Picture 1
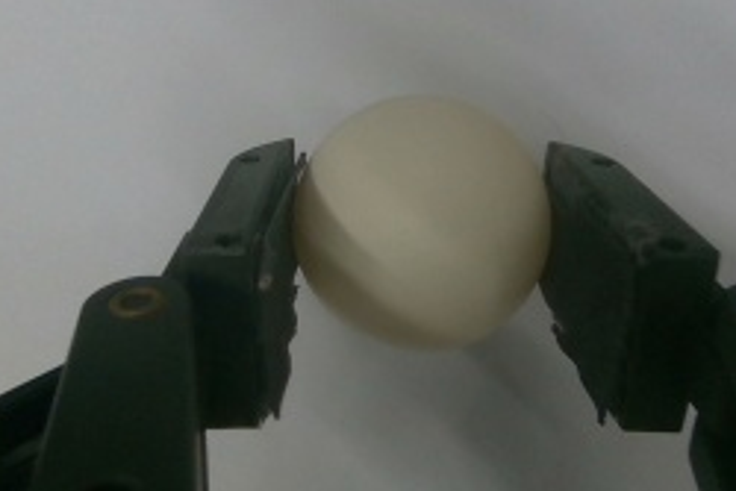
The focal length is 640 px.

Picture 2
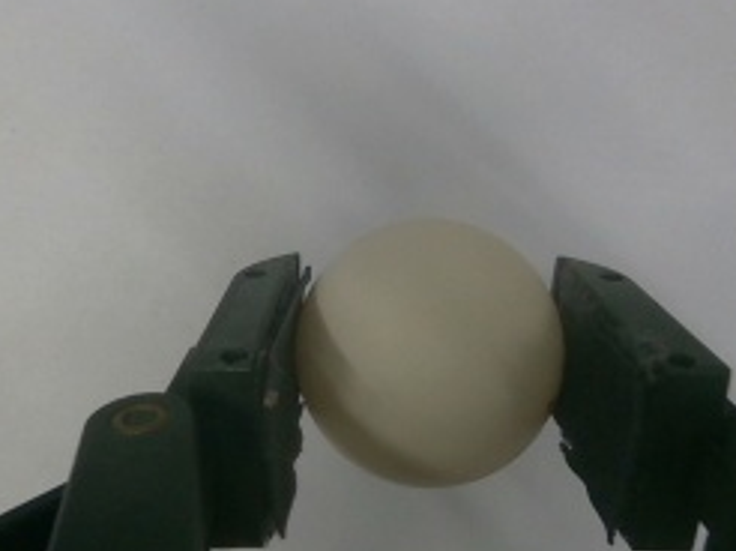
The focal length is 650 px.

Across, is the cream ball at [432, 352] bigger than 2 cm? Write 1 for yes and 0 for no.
1
